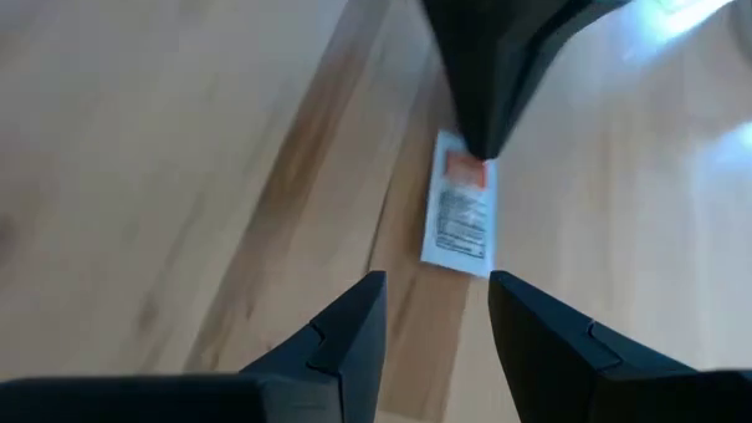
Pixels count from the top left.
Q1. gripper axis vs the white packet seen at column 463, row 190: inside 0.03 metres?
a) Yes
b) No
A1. a) Yes

